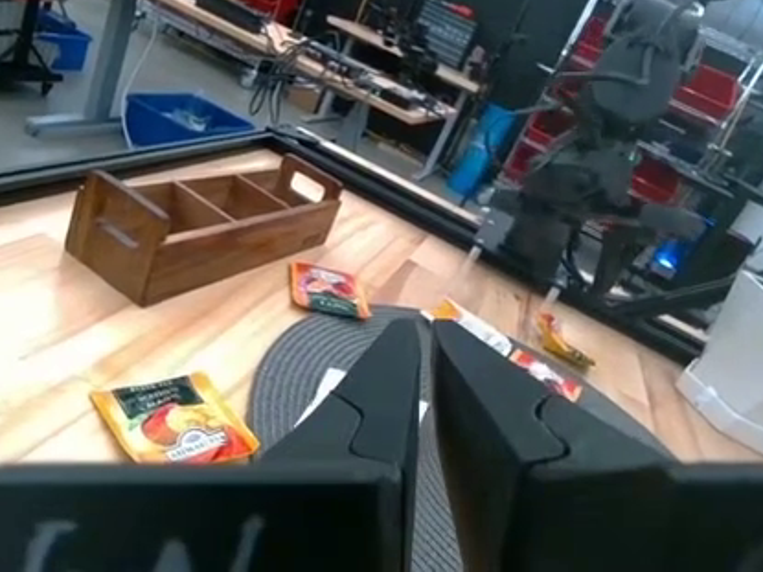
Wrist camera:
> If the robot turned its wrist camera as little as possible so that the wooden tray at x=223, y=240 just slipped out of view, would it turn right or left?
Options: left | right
right
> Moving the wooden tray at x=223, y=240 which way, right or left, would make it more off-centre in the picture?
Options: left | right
left
